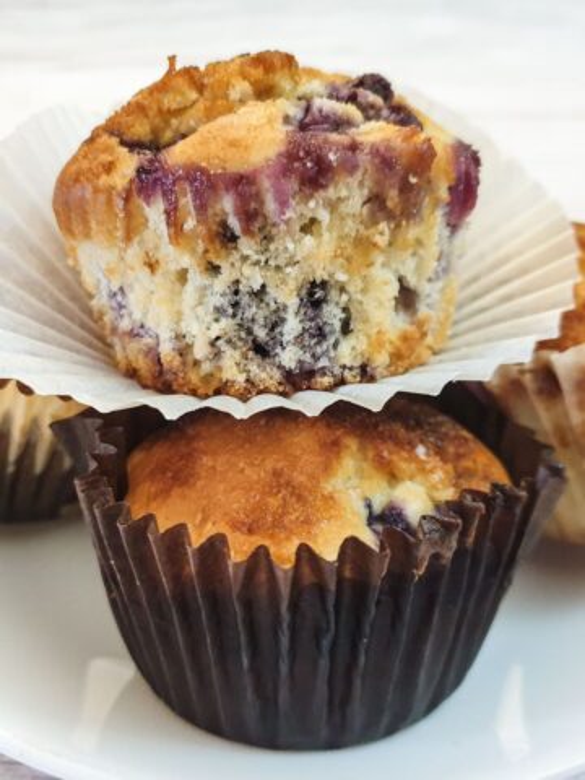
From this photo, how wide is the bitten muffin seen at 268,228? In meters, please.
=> 0.06m
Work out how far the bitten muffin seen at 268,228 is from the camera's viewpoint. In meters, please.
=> 0.26m
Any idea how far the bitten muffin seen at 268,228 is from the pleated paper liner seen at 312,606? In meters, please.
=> 0.06m
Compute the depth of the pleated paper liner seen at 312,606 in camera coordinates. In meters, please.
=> 0.26m
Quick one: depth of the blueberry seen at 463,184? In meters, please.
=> 0.28m
